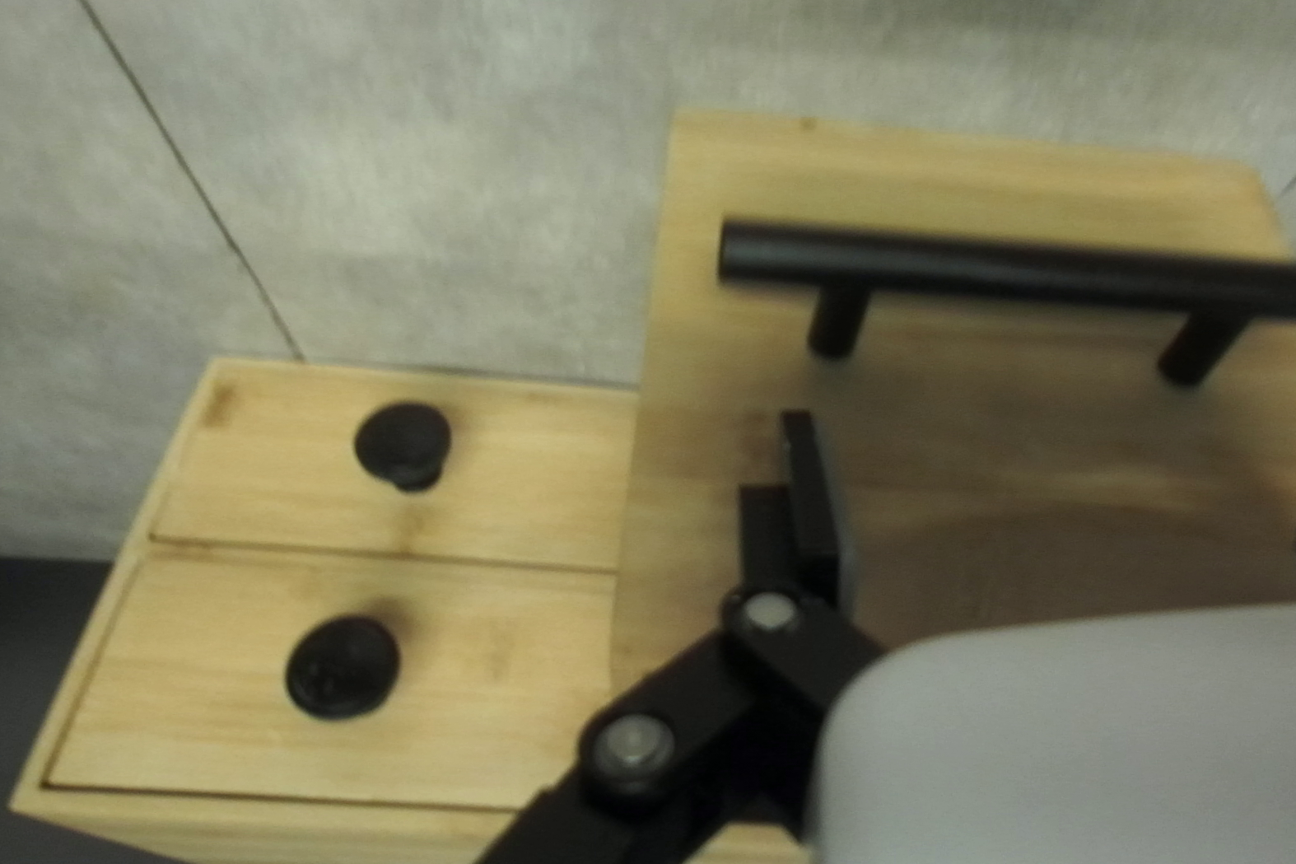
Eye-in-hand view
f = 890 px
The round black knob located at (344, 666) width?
31 millimetres
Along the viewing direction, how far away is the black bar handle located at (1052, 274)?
169 millimetres
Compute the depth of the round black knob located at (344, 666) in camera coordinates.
256 millimetres
